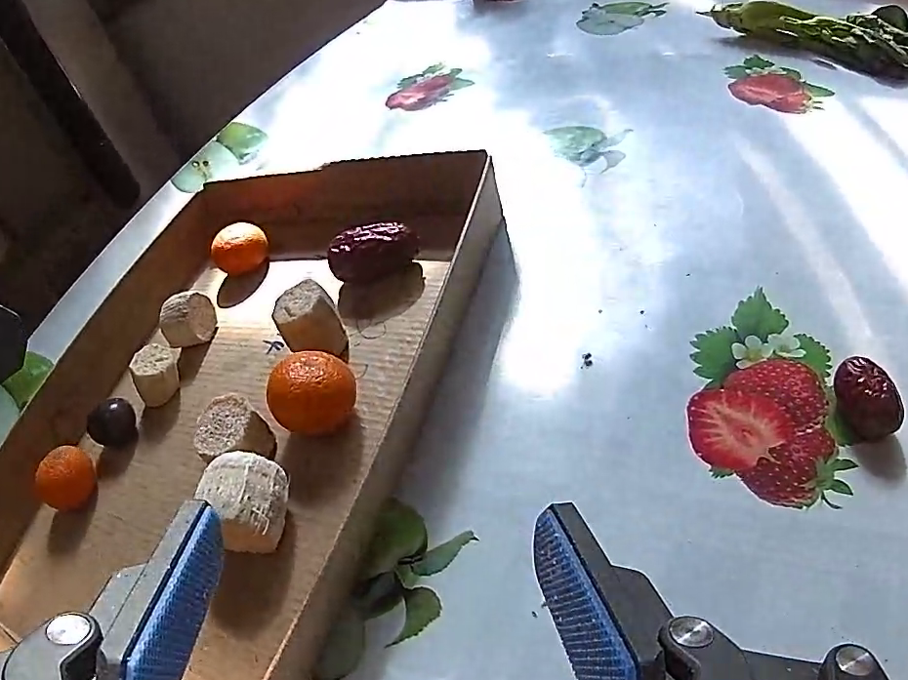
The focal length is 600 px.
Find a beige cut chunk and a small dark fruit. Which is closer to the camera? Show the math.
Beige cut chunk: at (240, 483), depth ≈ 20.2 cm
Small dark fruit: at (870, 404), depth ≈ 14.8 cm
Compare the depths: 14.8 < 20.2
Answer: small dark fruit
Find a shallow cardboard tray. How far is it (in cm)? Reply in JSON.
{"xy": [19, 563], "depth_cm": 25.7}
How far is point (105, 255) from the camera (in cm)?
39.3
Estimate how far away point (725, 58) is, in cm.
33.8
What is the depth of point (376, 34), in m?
0.571
